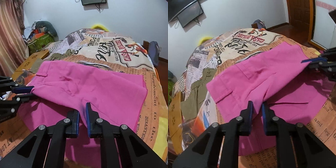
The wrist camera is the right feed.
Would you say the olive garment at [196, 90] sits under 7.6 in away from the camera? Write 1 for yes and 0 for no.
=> 0
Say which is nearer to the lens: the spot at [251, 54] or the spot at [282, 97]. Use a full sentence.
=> Of the spot at [251, 54] and the spot at [282, 97], the camera is closer to the spot at [282, 97].
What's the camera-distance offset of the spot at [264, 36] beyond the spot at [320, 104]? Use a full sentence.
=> The distance from the camera to the spot at [264, 36] minus the distance to the spot at [320, 104] comes out to 11.3 in.
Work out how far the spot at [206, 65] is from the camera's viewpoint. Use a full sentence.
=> From the viewpoint of this photo, the spot at [206, 65] is 17.7 in away.
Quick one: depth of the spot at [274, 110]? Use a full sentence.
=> The distance between the lens and the spot at [274, 110] is 4.8 in.
